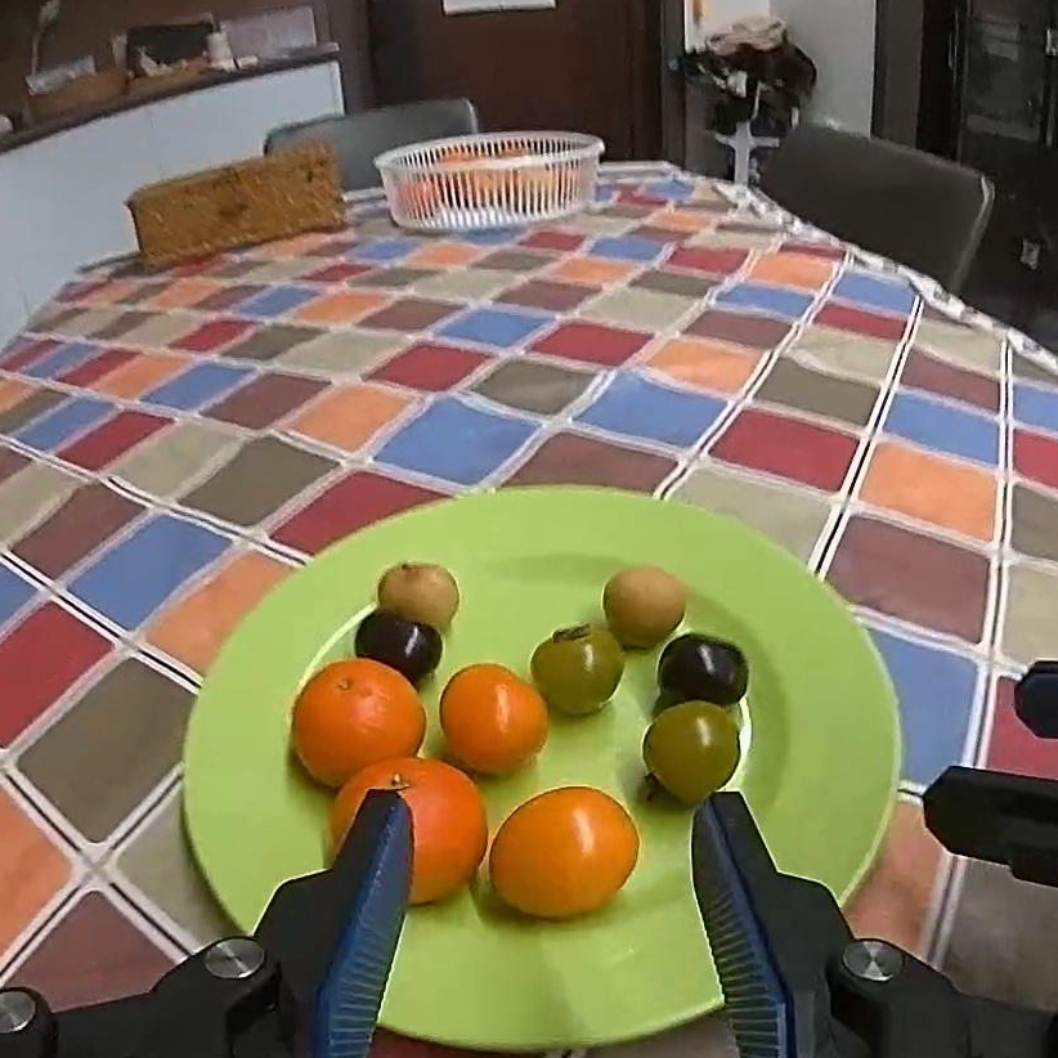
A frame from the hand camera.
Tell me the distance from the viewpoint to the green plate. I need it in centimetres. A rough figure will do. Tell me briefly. Depth: 18 centimetres.
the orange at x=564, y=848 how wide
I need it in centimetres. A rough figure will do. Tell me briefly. roughly 4 centimetres
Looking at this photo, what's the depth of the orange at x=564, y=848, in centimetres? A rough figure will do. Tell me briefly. Approximately 19 centimetres.
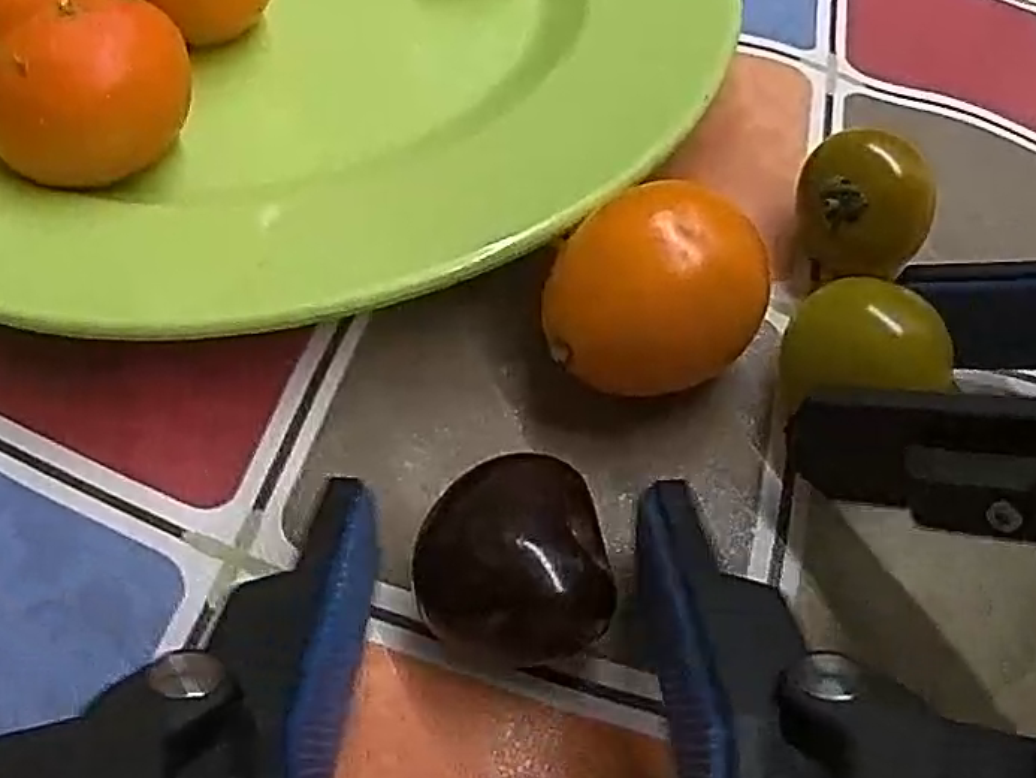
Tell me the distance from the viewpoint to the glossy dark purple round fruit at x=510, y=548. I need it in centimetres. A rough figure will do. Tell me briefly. Depth: 11 centimetres.
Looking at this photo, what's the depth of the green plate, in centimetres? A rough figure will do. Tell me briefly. Approximately 18 centimetres.
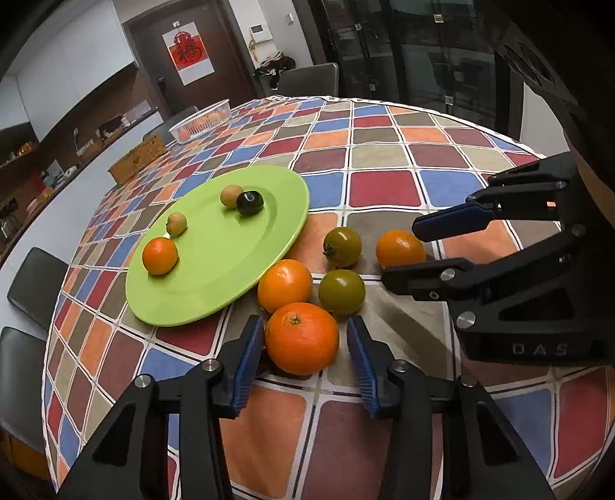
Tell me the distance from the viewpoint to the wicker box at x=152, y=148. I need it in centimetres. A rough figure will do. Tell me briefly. Depth: 71 centimetres.
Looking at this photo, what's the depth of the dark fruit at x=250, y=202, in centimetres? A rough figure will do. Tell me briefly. Approximately 22 centimetres.
